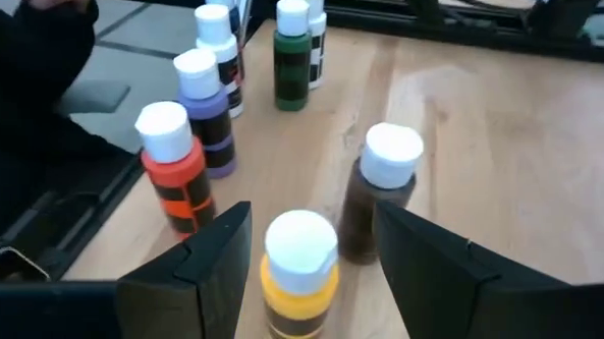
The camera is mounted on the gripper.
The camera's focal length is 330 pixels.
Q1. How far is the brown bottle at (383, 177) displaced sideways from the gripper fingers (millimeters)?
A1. 38 mm right

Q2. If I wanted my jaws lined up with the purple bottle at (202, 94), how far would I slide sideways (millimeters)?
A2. 60 mm left

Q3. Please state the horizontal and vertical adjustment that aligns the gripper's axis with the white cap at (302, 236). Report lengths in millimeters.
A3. 2 mm left; 13 mm down

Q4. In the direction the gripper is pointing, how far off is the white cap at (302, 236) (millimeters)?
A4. Around 6 mm

